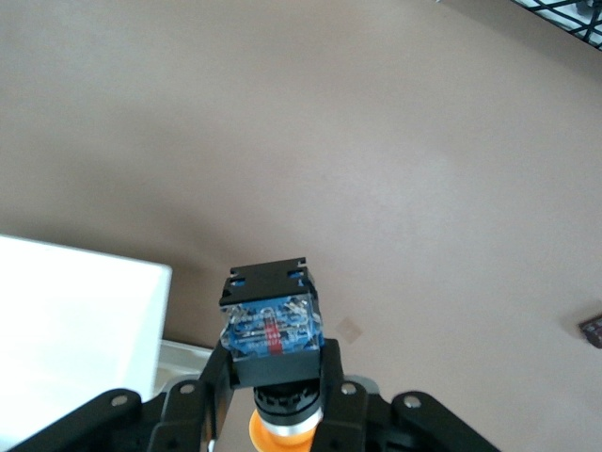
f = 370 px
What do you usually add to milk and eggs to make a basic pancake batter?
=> Flour
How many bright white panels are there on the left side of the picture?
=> Just one
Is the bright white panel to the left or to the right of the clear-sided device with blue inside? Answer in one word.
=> Left
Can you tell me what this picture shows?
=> A gripper with black arms is in front of a plain beige surface, with a device that has blue insides and a black top between the arms, an orange round part below it, and a bright white panel on the left.
closer to camera: the surface at <390, 133> or the point @ <273, 321>?
=> The point @ <273, 321>
For this image, determine the depth of the surface at <363, 265>. I need it in mm. Roughly is fine.
=> 467 mm
